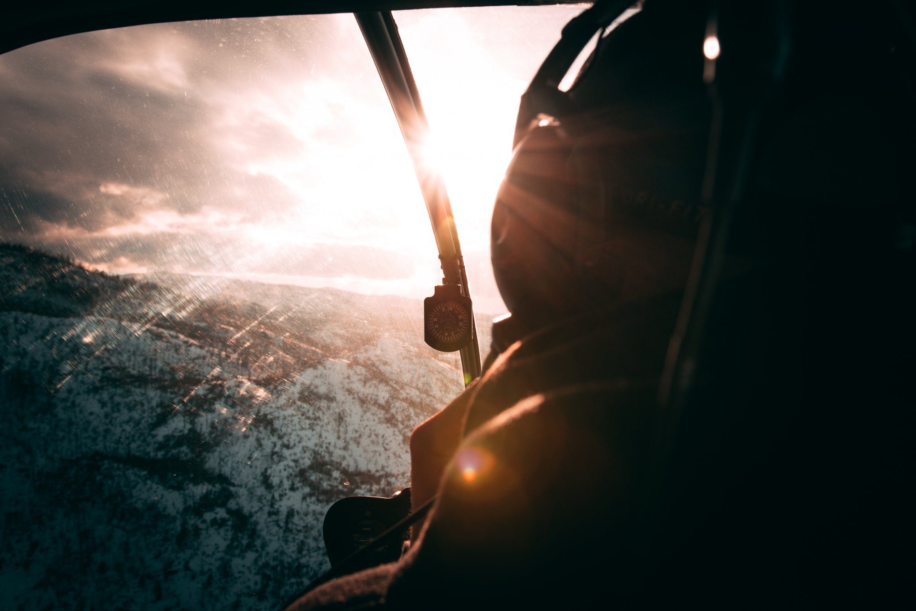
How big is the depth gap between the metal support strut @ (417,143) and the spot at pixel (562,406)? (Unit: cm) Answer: By about 43.9 centimeters.
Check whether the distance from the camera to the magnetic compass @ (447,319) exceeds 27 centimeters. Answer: yes
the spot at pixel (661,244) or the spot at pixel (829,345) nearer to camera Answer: I'd say the spot at pixel (829,345).
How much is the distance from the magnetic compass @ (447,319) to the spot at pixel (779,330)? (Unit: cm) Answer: They're about 45.1 centimeters apart.
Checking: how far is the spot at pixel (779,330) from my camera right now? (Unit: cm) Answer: Depth: 16.9 centimeters.
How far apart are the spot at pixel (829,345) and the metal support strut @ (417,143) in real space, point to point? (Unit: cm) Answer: ~57.1 centimeters
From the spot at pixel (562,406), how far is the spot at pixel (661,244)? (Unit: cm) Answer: Estimated: 13.9 centimeters.
